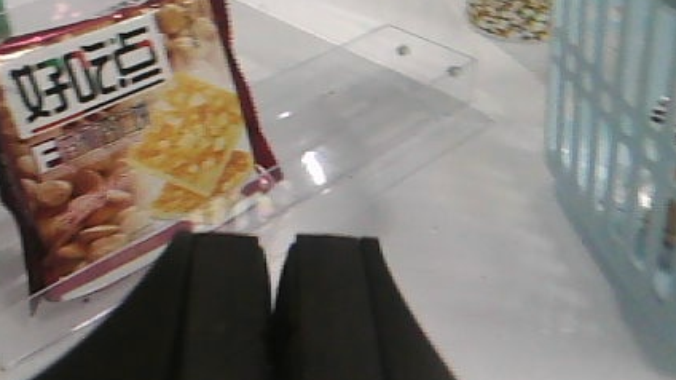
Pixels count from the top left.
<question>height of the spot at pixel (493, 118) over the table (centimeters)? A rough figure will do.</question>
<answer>~0 centimeters.</answer>
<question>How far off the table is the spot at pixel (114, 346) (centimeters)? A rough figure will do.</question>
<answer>~21 centimeters.</answer>
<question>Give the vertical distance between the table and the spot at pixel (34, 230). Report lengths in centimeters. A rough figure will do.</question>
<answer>~5 centimeters.</answer>
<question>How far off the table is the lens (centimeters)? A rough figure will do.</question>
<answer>~27 centimeters.</answer>
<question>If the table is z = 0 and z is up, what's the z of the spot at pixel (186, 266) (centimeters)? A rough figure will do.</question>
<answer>~20 centimeters.</answer>
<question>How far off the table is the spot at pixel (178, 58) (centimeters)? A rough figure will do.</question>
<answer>~10 centimeters.</answer>
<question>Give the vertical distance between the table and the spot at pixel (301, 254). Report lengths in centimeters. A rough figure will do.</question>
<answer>~20 centimeters.</answer>
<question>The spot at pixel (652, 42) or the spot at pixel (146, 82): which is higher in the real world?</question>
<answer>The spot at pixel (652, 42).</answer>
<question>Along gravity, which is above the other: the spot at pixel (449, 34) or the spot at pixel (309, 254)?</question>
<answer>The spot at pixel (309, 254).</answer>
